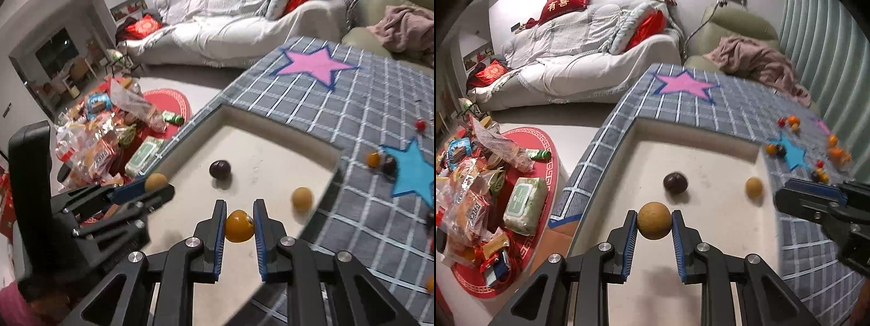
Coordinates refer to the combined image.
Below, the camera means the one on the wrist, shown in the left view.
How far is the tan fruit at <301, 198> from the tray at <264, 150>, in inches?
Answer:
Estimated: 3.8 in.
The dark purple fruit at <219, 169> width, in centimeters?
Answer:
About 2.9 cm, judging by the image.
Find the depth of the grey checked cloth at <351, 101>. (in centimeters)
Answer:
Around 29.3 cm.
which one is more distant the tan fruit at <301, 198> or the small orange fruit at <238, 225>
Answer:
Probably the tan fruit.
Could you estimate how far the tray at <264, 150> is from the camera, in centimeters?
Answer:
It's about 26.9 cm away.
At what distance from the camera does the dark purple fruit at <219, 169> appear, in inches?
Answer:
Maybe 9.5 in.
